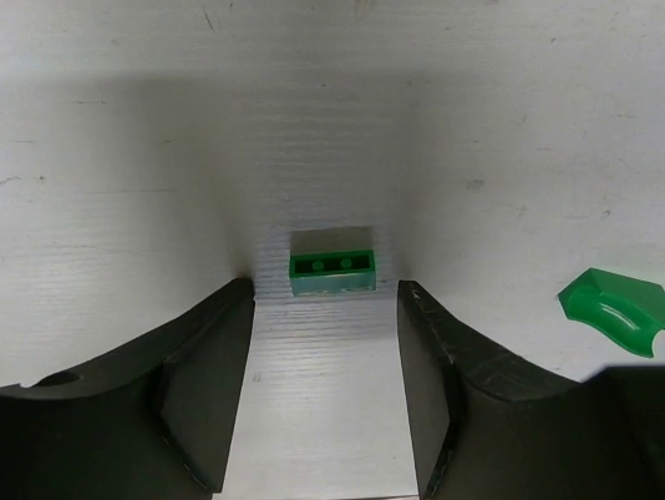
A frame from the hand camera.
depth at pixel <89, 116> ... 102 mm
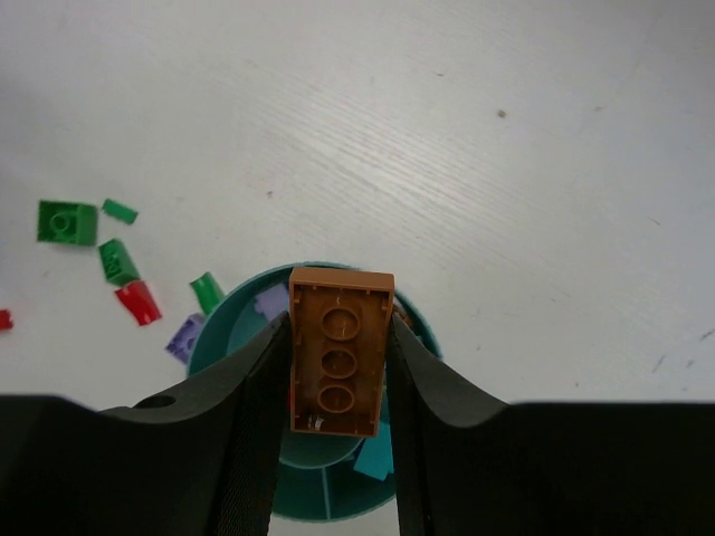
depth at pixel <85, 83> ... 337 mm
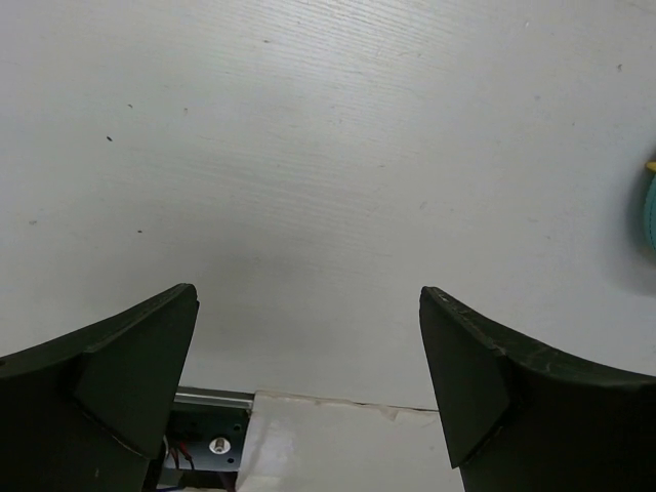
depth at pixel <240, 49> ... 279 mm
